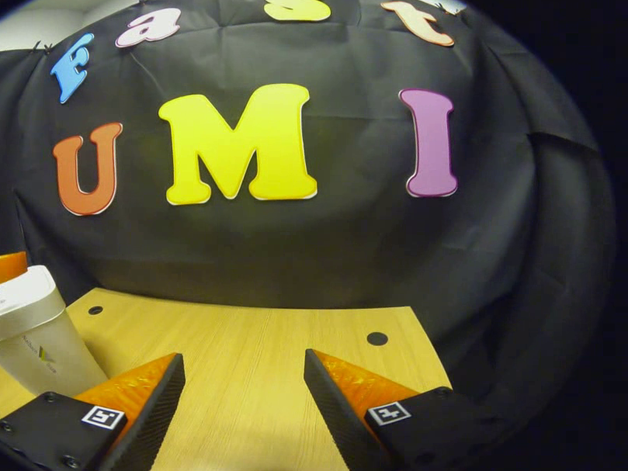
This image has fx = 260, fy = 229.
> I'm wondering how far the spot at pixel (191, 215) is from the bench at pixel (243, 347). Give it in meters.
I'd say 0.394m.
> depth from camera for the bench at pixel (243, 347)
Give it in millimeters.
Roughly 526mm.
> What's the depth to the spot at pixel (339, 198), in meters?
Roughly 0.557m.
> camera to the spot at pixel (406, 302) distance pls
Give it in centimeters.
70.7cm from the camera.
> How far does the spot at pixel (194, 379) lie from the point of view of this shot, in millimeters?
I'd say 394mm.
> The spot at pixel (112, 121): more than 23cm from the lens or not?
Yes
